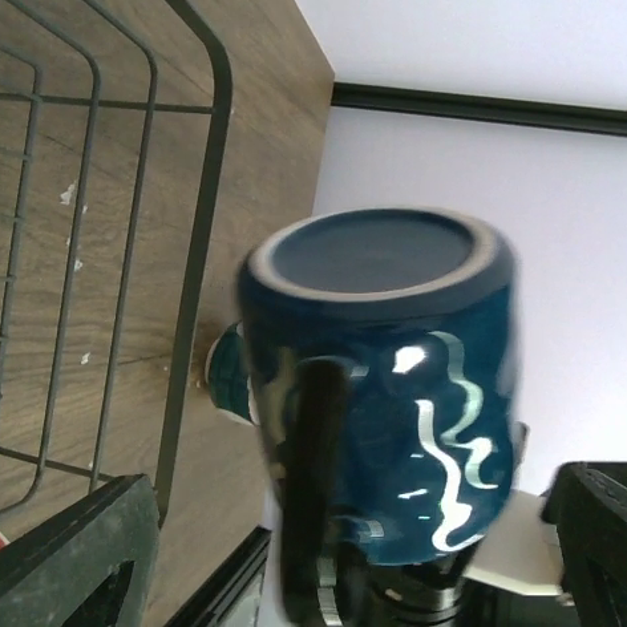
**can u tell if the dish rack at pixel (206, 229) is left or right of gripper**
left

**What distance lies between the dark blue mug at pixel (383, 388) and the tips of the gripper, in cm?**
around 3.4 cm

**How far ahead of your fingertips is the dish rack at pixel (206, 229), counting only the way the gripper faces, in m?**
around 0.174 m

